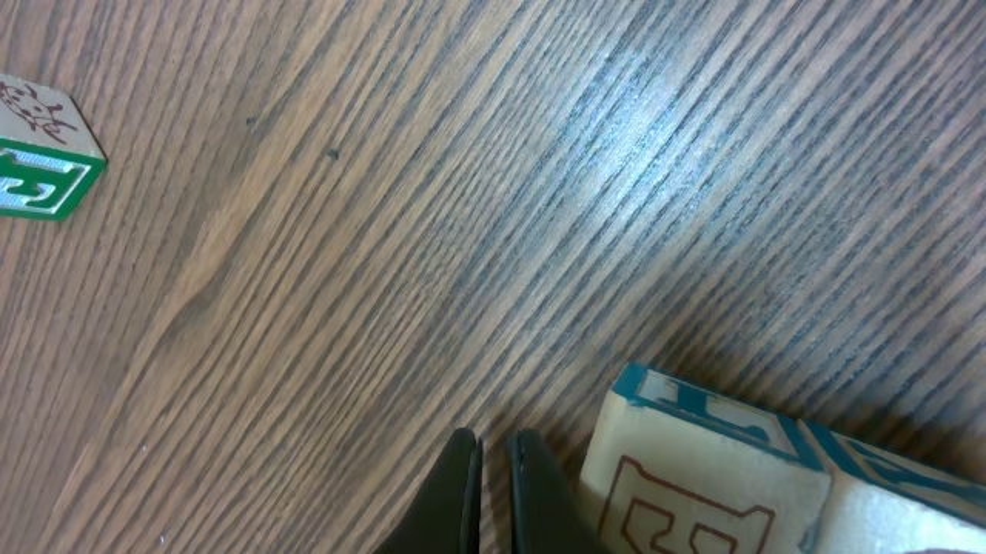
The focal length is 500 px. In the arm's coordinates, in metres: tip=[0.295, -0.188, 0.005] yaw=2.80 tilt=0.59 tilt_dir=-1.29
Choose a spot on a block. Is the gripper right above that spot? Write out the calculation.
Block: pixel (53, 162)
Where the gripper would land: (513, 435)
Offset right in the picture ~ -0.139 m
Offset up in the picture ~ 0.067 m
Picture right, in the arm's axes = (cos(yaw), sin(yaw)) = (cos(2.80), sin(2.80)) = (-0.942, 0.335)
Picture up, in the arm's axes = (-sin(yaw), cos(yaw)) = (-0.335, -0.942)
Move = offset right * picture right + offset up * picture up = -0.139 * (-0.942, 0.335) + 0.067 * (-0.335, -0.942) = (0.108, -0.110) m
New position = tip + move = (0.295, -0.188) + (0.108, -0.110) = (0.403, -0.298) m
Length of the move = sqrt(0.108**2 + (-0.110)**2) = 0.154 m
Lined up (within 0.02 m)? 0.154 >= 0.02, so no
